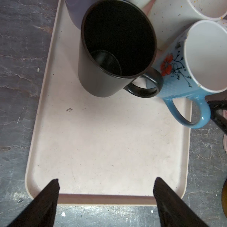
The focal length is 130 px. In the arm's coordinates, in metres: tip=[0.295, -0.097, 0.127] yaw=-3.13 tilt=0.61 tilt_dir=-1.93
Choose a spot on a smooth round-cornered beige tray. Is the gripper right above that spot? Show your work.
Smooth round-cornered beige tray: pixel (103, 147)
Where the gripper would land: (87, 154)
Gap right in the picture ~ 0.026 m
Gap up in the picture ~ 0.009 m
Picture right, in the arm's axes = (cos(yaw), sin(yaw)) = (cos(-3.13), sin(-3.13)) = (-1.000, -0.012)
Picture up, in the arm's axes = (-sin(yaw), cos(yaw)) = (0.012, -1.000)
Move = gap right * picture right + gap up * picture up = 0.026 * (-1.000, -0.012) + 0.009 * (0.012, -1.000) = (-0.026, -0.009) m
Goal = tip + move = (0.295, -0.097) + (-0.026, -0.009) = (0.269, -0.106) m
Length of the move = sqrt((-0.026)**2 + (-0.009)**2) = 0.028 m
Lined up (within 0.02 m)? 0.028 >= 0.02, so no
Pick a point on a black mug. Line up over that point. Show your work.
Black mug: pixel (99, 84)
Where the gripper would land: (87, 154)
Gap right in the picture ~ 0.006 m
Gap up in the picture ~ 0.089 m
Picture right, in the arm's axes = (cos(yaw), sin(yaw)) = (cos(-3.13), sin(-3.13)) = (-1.000, -0.012)
Picture up, in the arm's axes = (-sin(yaw), cos(yaw)) = (0.012, -1.000)
Move = gap right * picture right + gap up * picture up = 0.006 * (-1.000, -0.012) + 0.089 * (0.012, -1.000) = (-0.005, -0.089) m
Goal = tip + move = (0.295, -0.097) + (-0.005, -0.089) = (0.290, -0.186) m
Length of the move = sqrt((-0.005)**2 + (-0.089)**2) = 0.089 m
Already lined up (within 0.02 m)? 0.089 >= 0.02, so no
